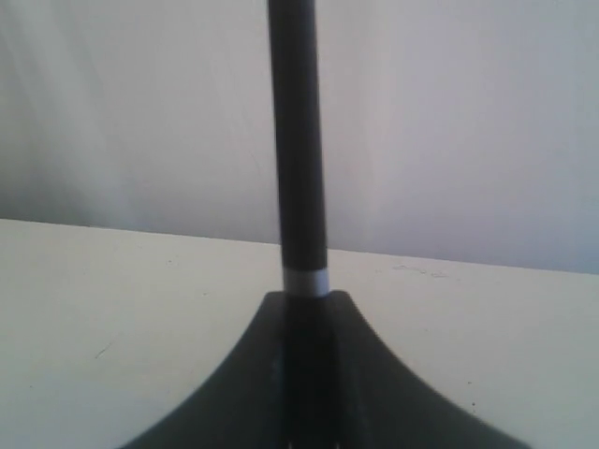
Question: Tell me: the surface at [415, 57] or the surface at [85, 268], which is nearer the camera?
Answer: The surface at [415, 57]

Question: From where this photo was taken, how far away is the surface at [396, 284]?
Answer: 56.1 centimeters

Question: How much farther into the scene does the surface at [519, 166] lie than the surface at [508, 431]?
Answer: 20.7 centimeters

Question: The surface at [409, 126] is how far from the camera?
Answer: 60.5 centimeters

